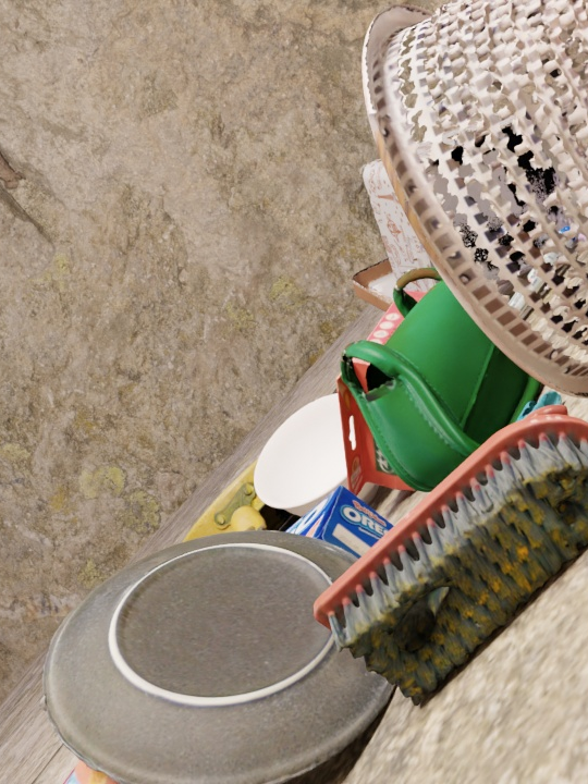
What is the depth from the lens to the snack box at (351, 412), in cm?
73.6
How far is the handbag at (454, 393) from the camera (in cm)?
64.0
